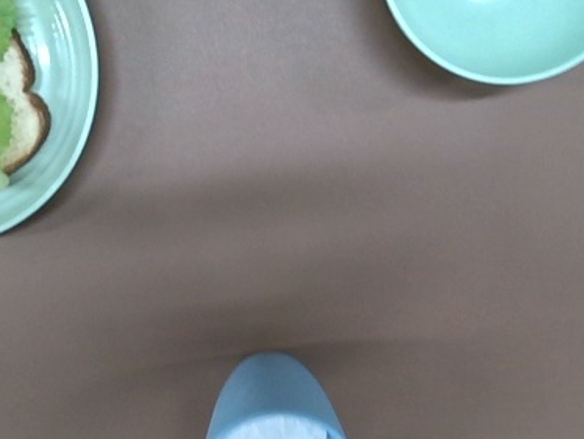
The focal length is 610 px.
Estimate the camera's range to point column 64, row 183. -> About 35.4 cm
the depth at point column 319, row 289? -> About 38.0 cm
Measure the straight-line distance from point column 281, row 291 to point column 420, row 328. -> About 9.4 cm
